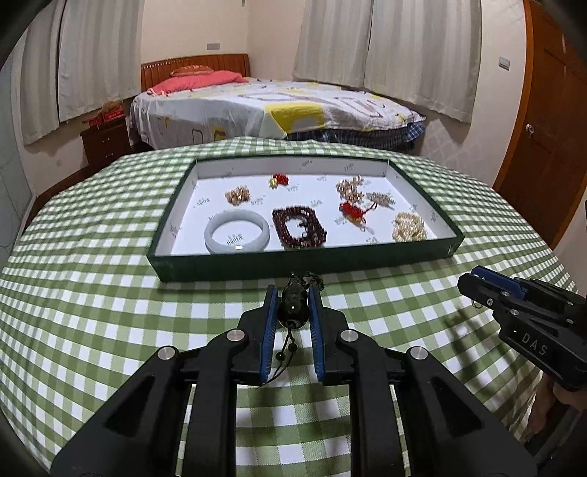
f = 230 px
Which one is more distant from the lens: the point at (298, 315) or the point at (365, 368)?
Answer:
The point at (298, 315).
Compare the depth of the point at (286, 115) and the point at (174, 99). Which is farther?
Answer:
The point at (174, 99).
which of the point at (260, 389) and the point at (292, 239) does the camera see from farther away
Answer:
The point at (292, 239).
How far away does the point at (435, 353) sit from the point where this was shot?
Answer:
14.2 cm.
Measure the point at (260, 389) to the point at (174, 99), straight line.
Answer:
125.7 cm.
